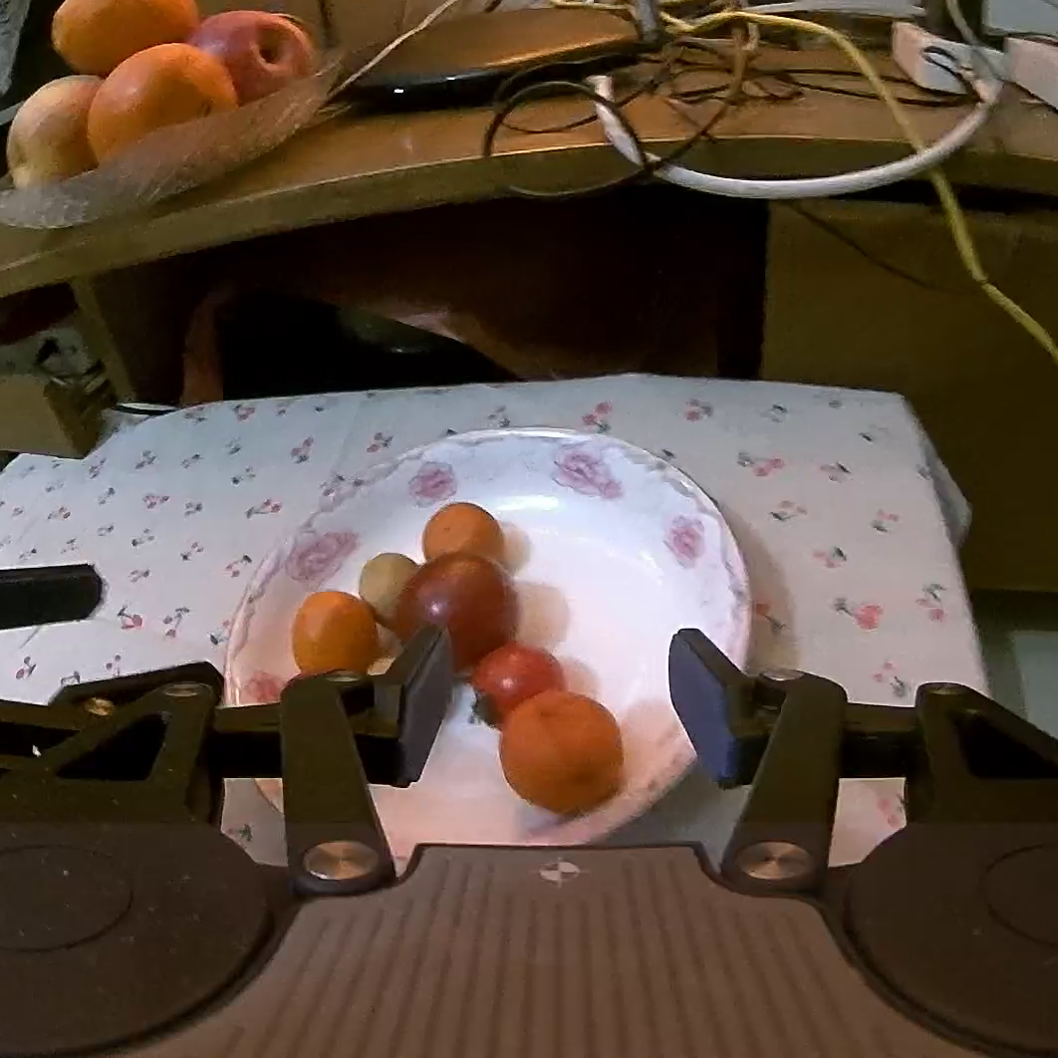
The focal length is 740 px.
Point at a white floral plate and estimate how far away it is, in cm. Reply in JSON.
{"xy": [621, 552], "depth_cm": 27.5}
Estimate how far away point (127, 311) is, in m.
0.413
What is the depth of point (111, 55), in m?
0.320
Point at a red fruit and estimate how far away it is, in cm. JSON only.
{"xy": [510, 673], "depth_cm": 21.8}
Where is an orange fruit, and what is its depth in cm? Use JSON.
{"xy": [560, 749], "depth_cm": 19.0}
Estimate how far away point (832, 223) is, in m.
0.295
